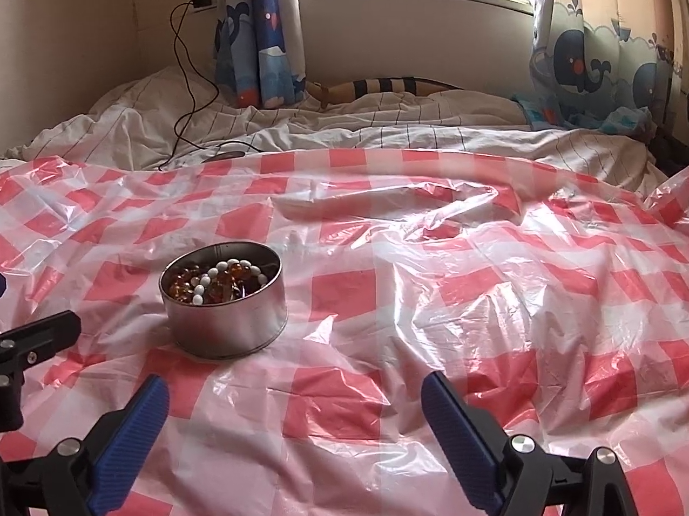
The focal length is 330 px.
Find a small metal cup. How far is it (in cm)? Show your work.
Location: (235, 329)
Edge pixels: (166, 310), (284, 290)
Size in the image = sqrt((284 - 166)**2 + (310 - 290)**2) = 120 px
Actual size ~ 8.9 cm
Distance = focal length * actual size / size in the image = 330 * 8.9 / 120 = 24.5 cm
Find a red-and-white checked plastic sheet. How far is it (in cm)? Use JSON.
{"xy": [295, 492], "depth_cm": 15.2}
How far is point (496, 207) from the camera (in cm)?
38.1
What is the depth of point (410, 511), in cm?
13.2
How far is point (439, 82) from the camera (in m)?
0.81
